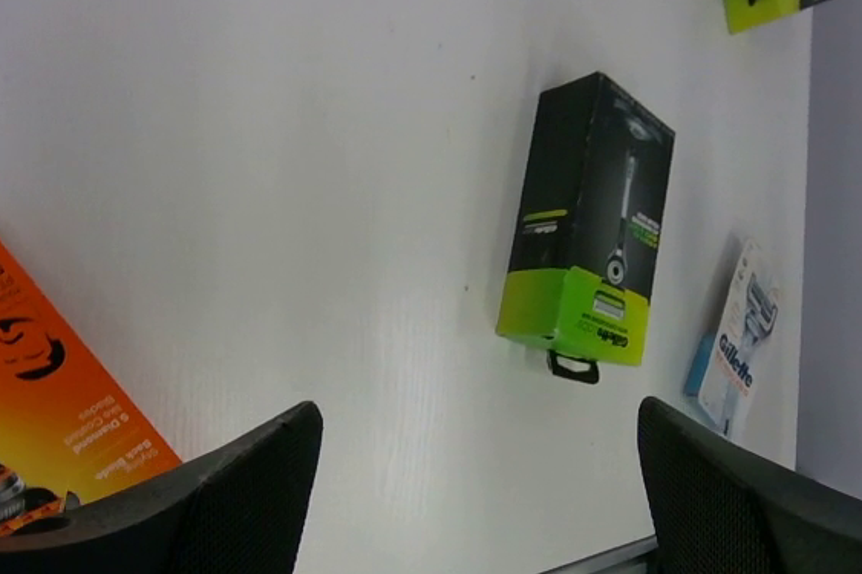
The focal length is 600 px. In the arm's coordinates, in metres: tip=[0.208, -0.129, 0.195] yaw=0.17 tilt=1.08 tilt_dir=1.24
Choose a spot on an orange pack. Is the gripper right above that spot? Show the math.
Orange pack: at (66, 440)
Spot straight below the gripper: (219, 375)
Error right in the picture ~ -0.065 m
Error up in the picture ~ -0.020 m
Picture right, in the arm's axes = (cos(yaw), sin(yaw)) = (cos(0.17), sin(0.17)) = (0.986, 0.169)
Picture up, in the arm's axes = (-sin(yaw), cos(yaw)) = (-0.169, 0.986)
Move = error right * picture right + error up * picture up = -0.065 * (0.986, 0.169) + (-0.020) * (-0.169, 0.986) = (-0.061, -0.031) m
New position = tip + move = (0.208, -0.129) + (-0.061, -0.031) = (0.147, -0.160) m
Distance to move = sqrt((-0.061)**2 + (-0.031)**2) = 0.068 m
Lined up (within 0.02 m)? 0.068 >= 0.02, so no
